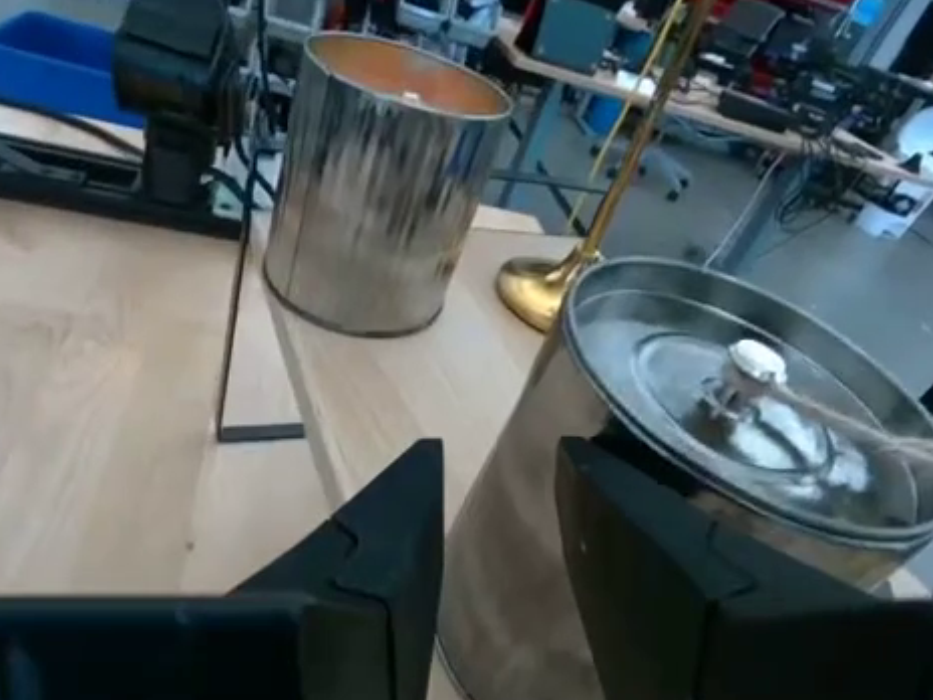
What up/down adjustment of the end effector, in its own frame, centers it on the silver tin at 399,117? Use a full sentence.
The gripper's vertical error to the silver tin at 399,117, expressed in its own frame, is 2.1 inches up.
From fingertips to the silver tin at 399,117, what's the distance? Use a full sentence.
Measured at the fingertips, my distance to the silver tin at 399,117 is 5.1 inches.
